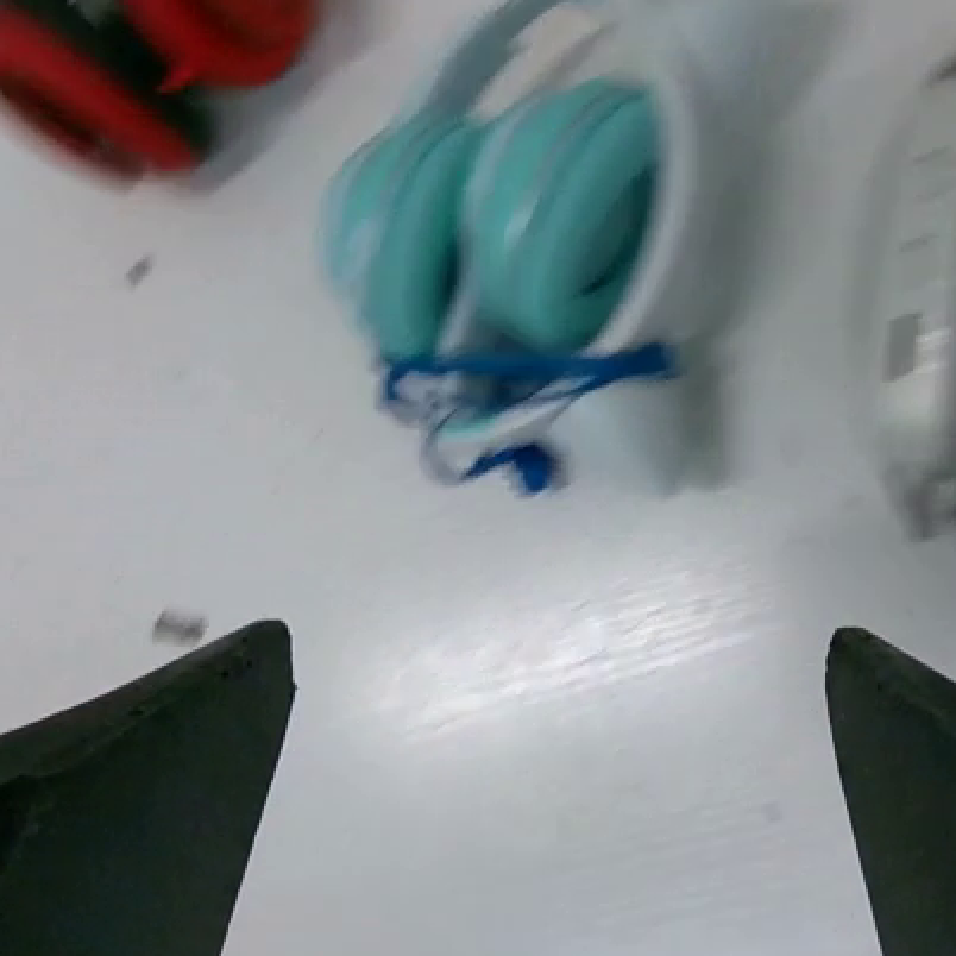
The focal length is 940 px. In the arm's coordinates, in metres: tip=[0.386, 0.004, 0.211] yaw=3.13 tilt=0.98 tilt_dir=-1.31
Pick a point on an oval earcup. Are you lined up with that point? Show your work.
Oval earcup: at (229, 22)
Spot straight below the gripper: (783, 607)
Error right in the image ~ -0.195 m
Error up in the image ~ 0.220 m
Image right, in the arm's axes = (cos(yaw), sin(yaw)) = (cos(3.13), sin(3.13)) = (-1.000, 0.012)
Image up, in the arm's axes = (-sin(yaw), cos(yaw)) = (-0.012, -1.000)
Move = error right * image right + error up * image up = -0.195 * (-1.000, 0.012) + 0.220 * (-0.012, -1.000) = (0.192, -0.222) m
Target = tip + move = (0.386, 0.004) + (0.192, -0.222) = (0.578, -0.218) m
Length of the move = sqrt(0.192**2 + (-0.222)**2) = 0.294 m
Lined up (within 0.02 m)? 0.294 >= 0.02, so no
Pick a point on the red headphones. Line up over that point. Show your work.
Red headphones: at (98, 51)
Spot straight below the gripper: (783, 607)
Error right in the image ~ -0.238 m
Error up in the image ~ 0.206 m
Image right, in the arm's axes = (cos(yaw), sin(yaw)) = (cos(3.13), sin(3.13)) = (-1.000, 0.012)
Image up, in the arm's axes = (-sin(yaw), cos(yaw)) = (-0.012, -1.000)
Move = error right * image right + error up * image up = -0.238 * (-1.000, 0.012) + 0.206 * (-0.012, -1.000) = (0.236, -0.209) m
Target = tip + move = (0.386, 0.004) + (0.236, -0.209) = (0.622, -0.205) m
Length of the move = sqrt(0.236**2 + (-0.209)**2) = 0.315 m
Lined up before moving (within 0.02 m)? 0.315 >= 0.02, so no
